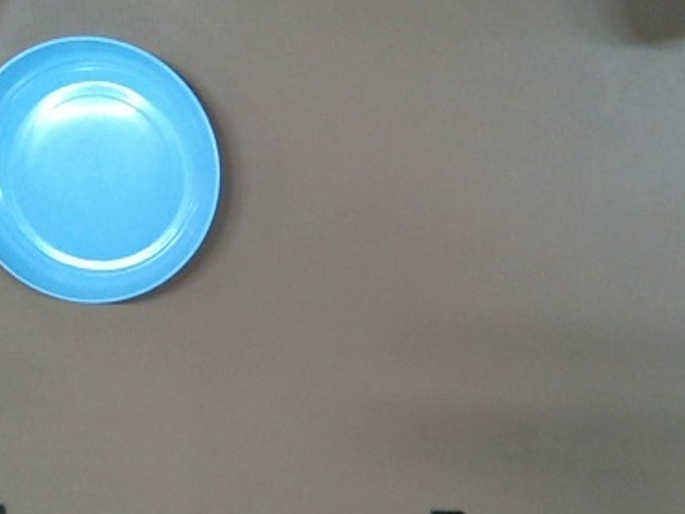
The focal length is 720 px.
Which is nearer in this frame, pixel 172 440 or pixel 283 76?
pixel 283 76

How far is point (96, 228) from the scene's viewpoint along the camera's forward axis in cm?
53.8

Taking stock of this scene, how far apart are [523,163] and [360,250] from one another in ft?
0.454

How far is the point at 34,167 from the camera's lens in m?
0.529

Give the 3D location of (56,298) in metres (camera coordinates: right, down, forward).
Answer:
(-0.228, 0.033, 0.549)

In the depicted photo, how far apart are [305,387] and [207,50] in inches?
10.67

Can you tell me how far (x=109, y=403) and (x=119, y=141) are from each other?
0.211 meters

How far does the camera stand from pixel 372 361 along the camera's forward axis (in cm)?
57.0

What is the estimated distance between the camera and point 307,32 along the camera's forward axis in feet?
1.749

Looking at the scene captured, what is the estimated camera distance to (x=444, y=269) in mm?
563

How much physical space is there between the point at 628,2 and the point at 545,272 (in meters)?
0.206

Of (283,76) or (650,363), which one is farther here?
(650,363)

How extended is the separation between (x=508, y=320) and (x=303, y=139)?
0.697ft

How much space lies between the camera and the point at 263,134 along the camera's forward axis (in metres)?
0.542

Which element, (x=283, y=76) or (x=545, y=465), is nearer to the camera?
(x=283, y=76)

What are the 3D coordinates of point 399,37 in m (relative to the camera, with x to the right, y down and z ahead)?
(0.041, -0.162, 0.537)

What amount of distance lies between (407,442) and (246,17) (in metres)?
0.354

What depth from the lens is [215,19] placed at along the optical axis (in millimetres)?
528

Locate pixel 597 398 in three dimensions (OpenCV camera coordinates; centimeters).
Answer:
(20.0, 11.2, 58.4)

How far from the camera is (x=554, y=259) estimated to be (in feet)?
1.860

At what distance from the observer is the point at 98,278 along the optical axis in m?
0.538
